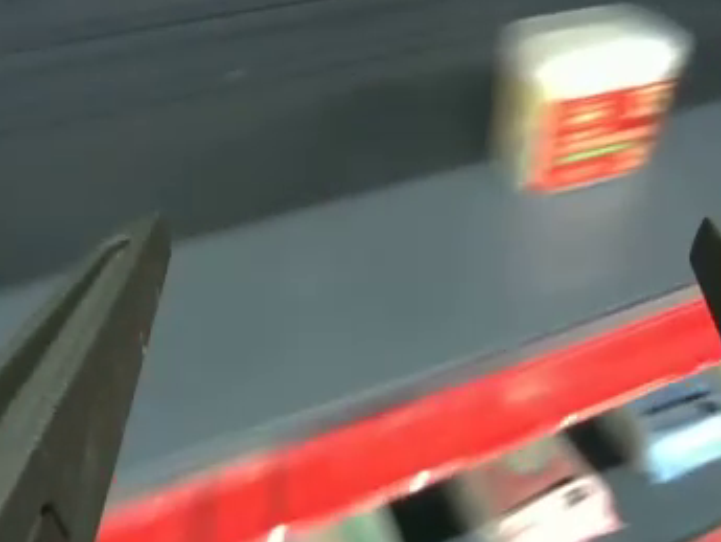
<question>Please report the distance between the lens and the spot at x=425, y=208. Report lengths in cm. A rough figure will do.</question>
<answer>Approximately 41 cm.</answer>
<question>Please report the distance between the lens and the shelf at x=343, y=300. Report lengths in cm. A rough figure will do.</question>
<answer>Approximately 36 cm.</answer>
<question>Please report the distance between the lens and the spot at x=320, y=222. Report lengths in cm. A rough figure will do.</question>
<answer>Approximately 41 cm.</answer>
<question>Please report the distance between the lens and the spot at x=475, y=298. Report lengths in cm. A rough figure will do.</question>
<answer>Approximately 35 cm.</answer>
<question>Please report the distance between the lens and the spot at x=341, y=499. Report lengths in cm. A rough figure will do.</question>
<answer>Approximately 33 cm.</answer>
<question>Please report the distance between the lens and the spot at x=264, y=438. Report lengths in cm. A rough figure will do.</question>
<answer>Approximately 31 cm.</answer>
